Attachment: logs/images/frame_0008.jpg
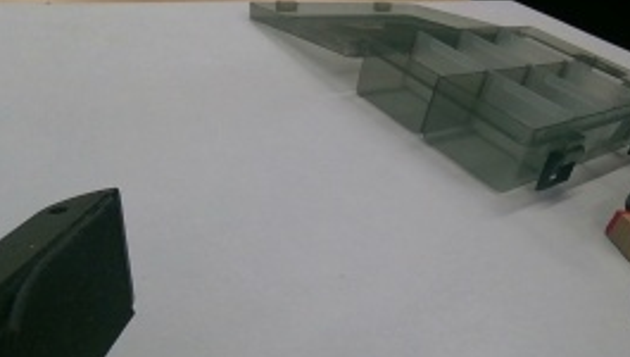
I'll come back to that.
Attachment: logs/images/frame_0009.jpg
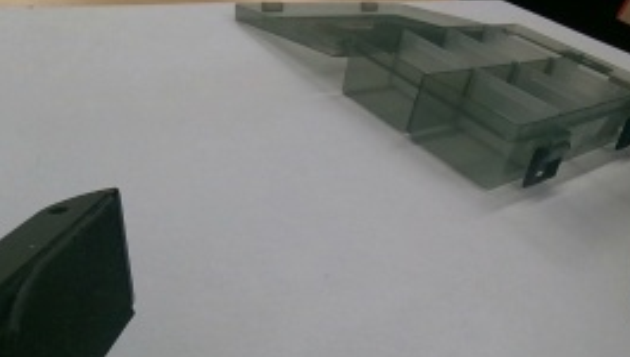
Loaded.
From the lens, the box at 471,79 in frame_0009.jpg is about 0.318m away.
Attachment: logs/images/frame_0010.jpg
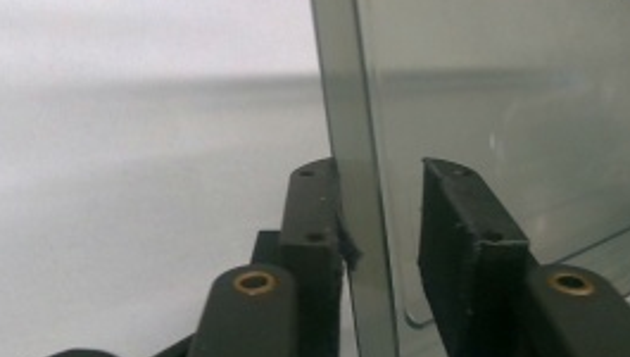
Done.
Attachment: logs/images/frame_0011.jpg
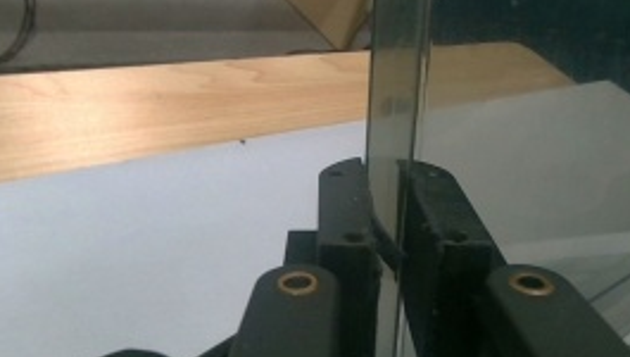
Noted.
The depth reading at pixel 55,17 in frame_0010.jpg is 0.150m.
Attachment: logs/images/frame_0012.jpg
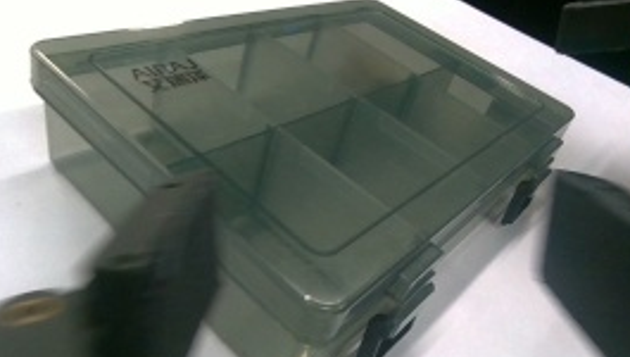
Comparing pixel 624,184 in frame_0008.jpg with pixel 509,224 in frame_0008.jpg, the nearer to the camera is pixel 509,224 in frame_0008.jpg.
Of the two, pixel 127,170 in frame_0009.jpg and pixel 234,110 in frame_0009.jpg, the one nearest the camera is pixel 127,170 in frame_0009.jpg.
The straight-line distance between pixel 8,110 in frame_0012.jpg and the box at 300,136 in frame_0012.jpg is 0.123m.
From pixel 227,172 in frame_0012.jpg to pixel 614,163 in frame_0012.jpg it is 0.284m.
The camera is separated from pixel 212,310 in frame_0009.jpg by 0.175m.
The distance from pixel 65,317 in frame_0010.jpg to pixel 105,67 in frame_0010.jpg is 0.072m.
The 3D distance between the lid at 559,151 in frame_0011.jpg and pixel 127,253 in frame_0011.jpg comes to 0.164m.
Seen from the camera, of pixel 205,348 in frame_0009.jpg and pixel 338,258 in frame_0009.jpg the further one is pixel 338,258 in frame_0009.jpg.
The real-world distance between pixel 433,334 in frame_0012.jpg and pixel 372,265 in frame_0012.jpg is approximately 0.061m.
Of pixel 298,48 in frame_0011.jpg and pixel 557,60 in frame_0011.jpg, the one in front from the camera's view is pixel 557,60 in frame_0011.jpg.
